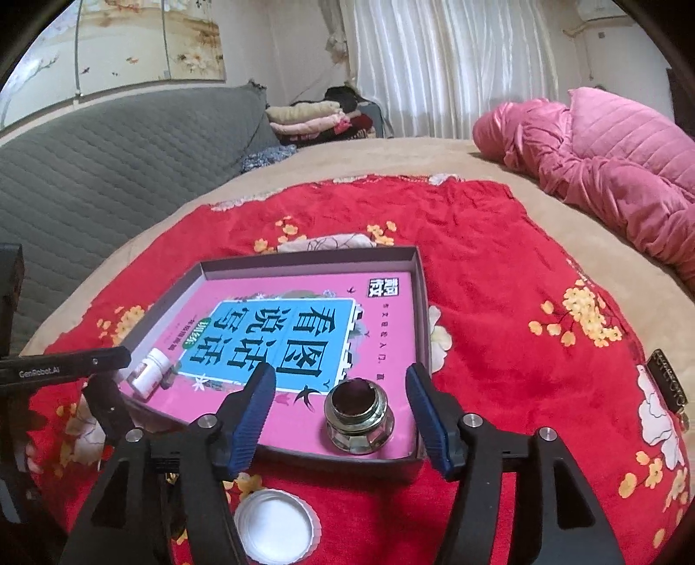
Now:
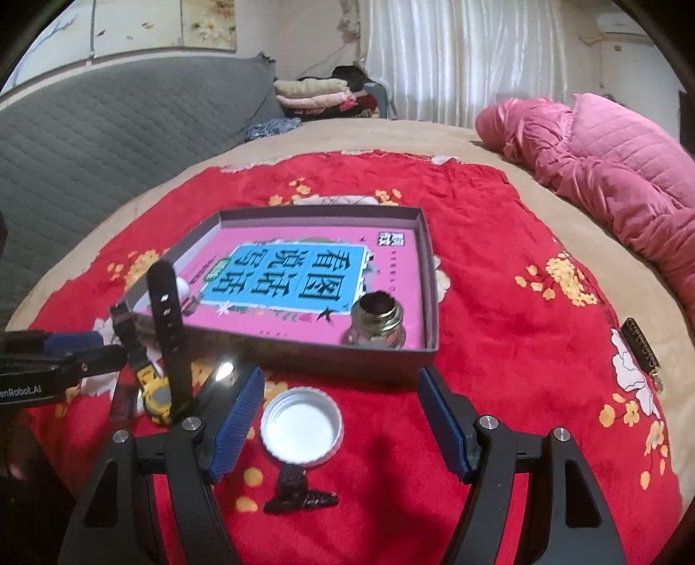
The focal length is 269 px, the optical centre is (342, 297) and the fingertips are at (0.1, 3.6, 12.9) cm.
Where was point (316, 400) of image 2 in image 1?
[291, 501]
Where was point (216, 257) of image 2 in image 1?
[197, 316]
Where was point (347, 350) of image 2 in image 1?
[316, 460]
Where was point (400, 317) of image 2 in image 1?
[383, 410]
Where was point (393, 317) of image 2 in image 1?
[373, 413]
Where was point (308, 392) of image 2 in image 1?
[281, 493]
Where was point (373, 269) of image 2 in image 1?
[361, 331]
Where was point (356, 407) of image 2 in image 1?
[336, 507]
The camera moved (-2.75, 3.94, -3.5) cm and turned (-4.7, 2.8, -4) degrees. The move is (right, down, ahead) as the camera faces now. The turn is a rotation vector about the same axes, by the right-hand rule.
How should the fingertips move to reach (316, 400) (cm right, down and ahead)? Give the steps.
Match in image 1: (291, 501)
Lens distortion: too large to triangulate
Depth ≈ 16.3 cm
Right of the camera ≈ -1.7 cm
Down from the camera ≈ 6.6 cm
From the fingertips = (right, down, depth) − fingertips = (-1.7, 6.6, 16.3) − (0.1, 3.6, 12.9) = (-1.8, 3.0, 3.4) cm
Between the fingers? no
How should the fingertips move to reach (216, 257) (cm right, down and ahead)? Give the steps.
Match in image 1: (197, 316)
Lens distortion: too large to triangulate
Depth ≈ 31.8 cm
Right of the camera ≈ -16.3 cm
Down from the camera ≈ -5.3 cm
From the fingertips = (right, down, depth) − fingertips = (-16.3, -5.3, 31.8) − (0.1, 3.6, 12.9) = (-16.4, -8.9, 18.9) cm
Between the fingers? no
